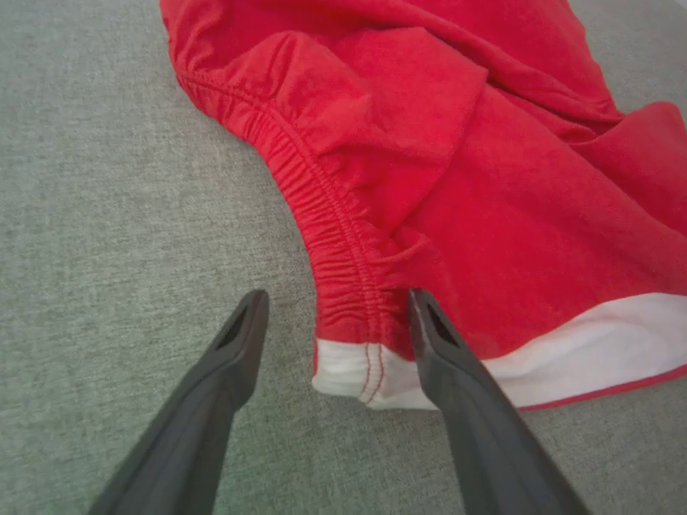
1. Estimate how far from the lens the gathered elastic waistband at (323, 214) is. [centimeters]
Around 12.3 centimeters.
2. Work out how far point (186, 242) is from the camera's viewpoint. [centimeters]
Around 12.9 centimeters.
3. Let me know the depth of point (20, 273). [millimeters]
Around 114 millimeters.
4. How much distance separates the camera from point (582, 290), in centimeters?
Around 14.4 centimeters.
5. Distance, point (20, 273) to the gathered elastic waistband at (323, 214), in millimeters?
Around 102 millimeters.
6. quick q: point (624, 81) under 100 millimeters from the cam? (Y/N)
N.
